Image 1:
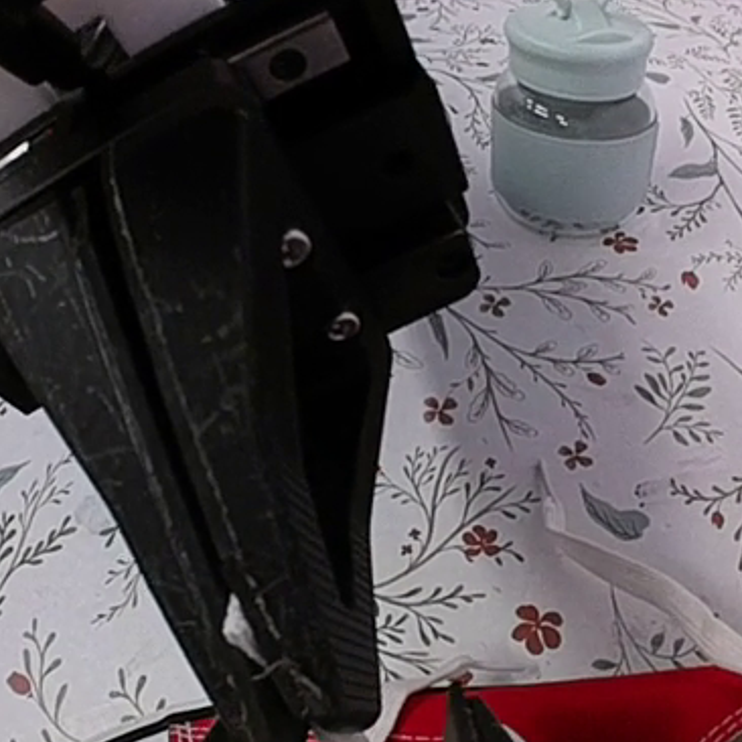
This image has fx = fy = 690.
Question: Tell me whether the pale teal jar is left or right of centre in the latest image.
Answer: Right.

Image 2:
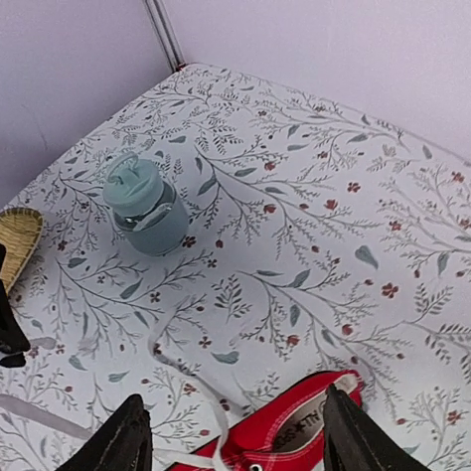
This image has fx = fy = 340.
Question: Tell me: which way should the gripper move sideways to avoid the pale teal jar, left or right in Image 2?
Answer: Right.

